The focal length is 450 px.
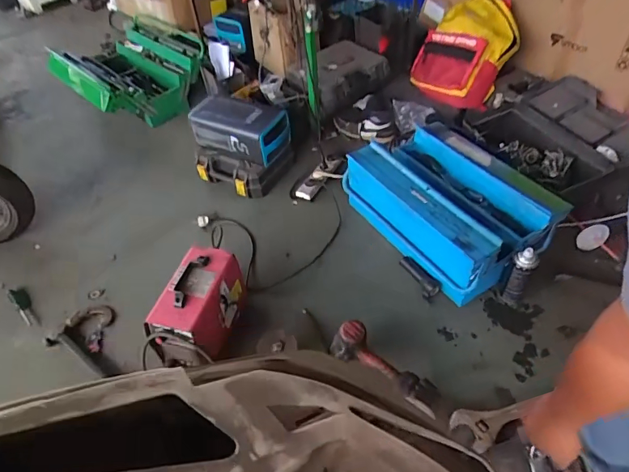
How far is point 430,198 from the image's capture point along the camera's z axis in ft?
4.071

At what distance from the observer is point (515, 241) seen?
1.198 m

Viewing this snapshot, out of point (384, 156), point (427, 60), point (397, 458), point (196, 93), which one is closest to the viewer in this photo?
point (397, 458)

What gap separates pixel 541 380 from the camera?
3.544 feet

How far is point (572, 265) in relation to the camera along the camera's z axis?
4.398ft

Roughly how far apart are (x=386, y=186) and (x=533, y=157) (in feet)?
1.835

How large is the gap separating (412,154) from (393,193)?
235 mm

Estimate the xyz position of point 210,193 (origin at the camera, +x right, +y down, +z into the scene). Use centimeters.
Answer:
(-39.4, -15.9, 169.1)

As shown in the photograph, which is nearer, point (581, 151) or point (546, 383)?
point (546, 383)

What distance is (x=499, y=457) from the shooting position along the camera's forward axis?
93.9 cm

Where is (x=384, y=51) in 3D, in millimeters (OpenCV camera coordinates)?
(267, -708, 1727)

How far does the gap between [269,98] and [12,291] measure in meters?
1.061

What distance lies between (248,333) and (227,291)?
0.141 m

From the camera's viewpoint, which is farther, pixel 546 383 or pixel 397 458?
pixel 546 383

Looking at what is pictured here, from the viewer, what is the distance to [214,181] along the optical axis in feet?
5.429

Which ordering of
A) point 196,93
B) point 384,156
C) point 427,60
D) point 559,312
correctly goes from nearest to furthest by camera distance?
point 559,312
point 384,156
point 427,60
point 196,93

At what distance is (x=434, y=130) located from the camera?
1.510 m

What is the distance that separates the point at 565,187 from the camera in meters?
1.350

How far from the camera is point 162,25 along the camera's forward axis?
2291 mm

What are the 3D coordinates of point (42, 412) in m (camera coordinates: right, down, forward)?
(-0.166, 0.107, 0.273)

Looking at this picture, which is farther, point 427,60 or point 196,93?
point 196,93

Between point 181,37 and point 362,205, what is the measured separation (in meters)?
1.360

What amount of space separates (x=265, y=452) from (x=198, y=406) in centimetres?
5.6
